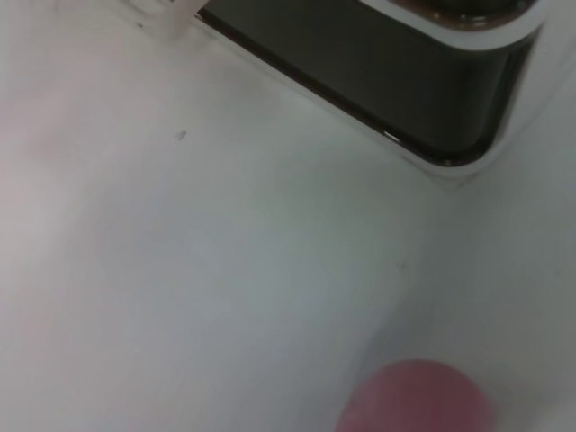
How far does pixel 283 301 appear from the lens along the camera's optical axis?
0.239 meters

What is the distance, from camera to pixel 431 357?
0.725ft

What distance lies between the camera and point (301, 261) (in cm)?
24.2

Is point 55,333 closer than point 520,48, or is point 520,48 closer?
point 520,48

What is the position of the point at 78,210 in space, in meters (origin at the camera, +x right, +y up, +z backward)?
(-0.094, 0.000, -0.271)

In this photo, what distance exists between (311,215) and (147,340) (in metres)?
0.091

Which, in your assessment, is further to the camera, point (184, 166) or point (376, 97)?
point (184, 166)

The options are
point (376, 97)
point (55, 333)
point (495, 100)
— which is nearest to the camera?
point (495, 100)

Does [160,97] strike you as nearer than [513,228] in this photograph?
No

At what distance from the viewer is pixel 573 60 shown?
232 millimetres

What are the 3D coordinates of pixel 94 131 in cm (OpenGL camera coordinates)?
(-9.0, 4.0, -28.4)

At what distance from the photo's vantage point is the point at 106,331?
251 millimetres

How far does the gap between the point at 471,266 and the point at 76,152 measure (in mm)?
194

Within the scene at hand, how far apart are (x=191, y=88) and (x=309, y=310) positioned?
0.125m

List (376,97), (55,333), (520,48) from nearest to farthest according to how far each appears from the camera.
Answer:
1. (520,48)
2. (376,97)
3. (55,333)

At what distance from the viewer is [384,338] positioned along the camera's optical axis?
0.227 metres

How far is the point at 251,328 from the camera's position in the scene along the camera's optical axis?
0.239 m

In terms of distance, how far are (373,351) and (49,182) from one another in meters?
0.176

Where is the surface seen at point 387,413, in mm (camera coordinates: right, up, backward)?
(42, -74, -206)

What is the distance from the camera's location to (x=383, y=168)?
0.805ft

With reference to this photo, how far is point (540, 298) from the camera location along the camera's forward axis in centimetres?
21.9

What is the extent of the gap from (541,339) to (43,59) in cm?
27.6

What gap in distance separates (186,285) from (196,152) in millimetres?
64
